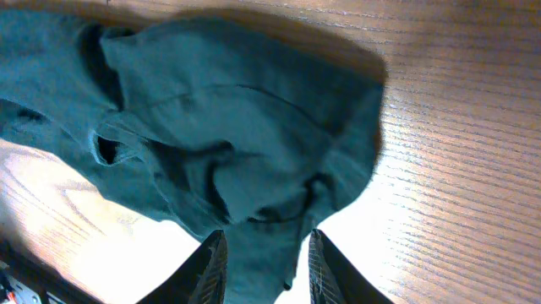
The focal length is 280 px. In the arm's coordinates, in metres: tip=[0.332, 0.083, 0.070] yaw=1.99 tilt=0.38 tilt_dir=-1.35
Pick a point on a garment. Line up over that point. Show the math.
Garment: pixel (213, 126)
Going straight down, the gripper lands at: (312, 175)
Error right in the picture ~ -0.059 m
Error up in the picture ~ 0.023 m
Picture right, in the arm's axes = (cos(yaw), sin(yaw)) = (cos(1.99), sin(1.99)) = (-0.407, 0.913)
Picture up, in the arm's axes = (-sin(yaw), cos(yaw)) = (-0.913, -0.407)
Move = error right * picture right + error up * picture up = -0.059 * (-0.407, 0.913) + 0.023 * (-0.913, -0.407) = (0.003, -0.063) m
Target = tip + move = (0.332, 0.083) + (0.003, -0.063) = (0.335, 0.020) m
Length of the move = sqrt(0.003**2 + (-0.063)**2) = 0.063 m
Lined up before the move (within 0.02 m)? 0.063 >= 0.02, so no
